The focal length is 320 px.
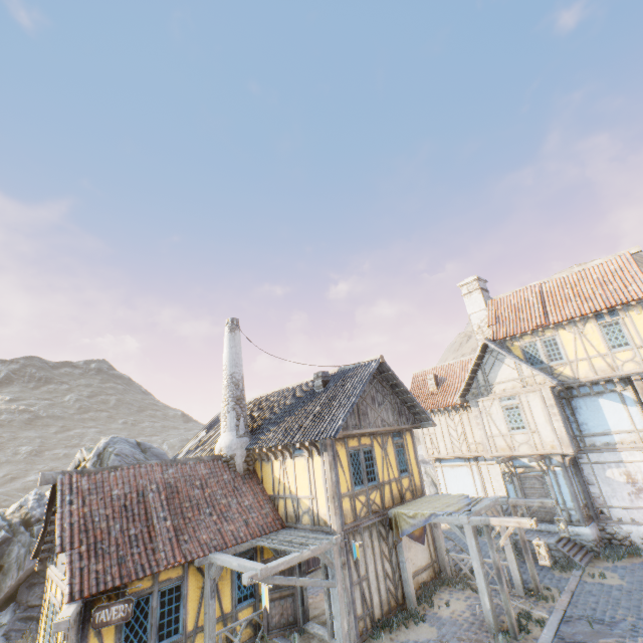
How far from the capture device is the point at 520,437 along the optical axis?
16.2 metres

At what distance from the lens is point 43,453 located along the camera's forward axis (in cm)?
5634

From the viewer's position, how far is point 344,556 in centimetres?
1026

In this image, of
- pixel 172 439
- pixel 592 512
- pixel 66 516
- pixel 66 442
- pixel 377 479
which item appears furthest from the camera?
pixel 172 439

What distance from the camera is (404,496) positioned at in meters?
13.3

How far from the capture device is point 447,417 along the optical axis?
20.4m

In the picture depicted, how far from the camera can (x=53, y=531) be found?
10578mm

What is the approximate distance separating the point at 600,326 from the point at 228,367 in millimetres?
17542

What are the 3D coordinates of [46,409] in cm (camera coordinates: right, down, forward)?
(-6501, 2080, 7606)

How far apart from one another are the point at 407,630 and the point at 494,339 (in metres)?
13.5

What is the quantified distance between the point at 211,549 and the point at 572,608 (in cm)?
1147

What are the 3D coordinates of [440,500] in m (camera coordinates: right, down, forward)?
(4.59, 6.92, 12.41)

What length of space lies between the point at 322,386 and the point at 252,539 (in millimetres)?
6167

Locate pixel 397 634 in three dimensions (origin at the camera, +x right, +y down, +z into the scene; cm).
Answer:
(233, 961, 987)

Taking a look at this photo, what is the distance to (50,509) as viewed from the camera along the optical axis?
10.3 metres

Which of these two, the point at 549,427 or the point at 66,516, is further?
the point at 549,427

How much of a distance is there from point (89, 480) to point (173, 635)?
512cm

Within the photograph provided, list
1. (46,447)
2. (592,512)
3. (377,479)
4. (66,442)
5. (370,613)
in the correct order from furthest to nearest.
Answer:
(66,442)
(46,447)
(592,512)
(377,479)
(370,613)

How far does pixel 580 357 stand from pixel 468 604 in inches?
459

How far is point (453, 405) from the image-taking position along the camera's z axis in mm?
19719

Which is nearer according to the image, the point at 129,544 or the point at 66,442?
the point at 129,544

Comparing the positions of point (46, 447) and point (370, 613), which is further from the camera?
point (46, 447)

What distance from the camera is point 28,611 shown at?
1284cm
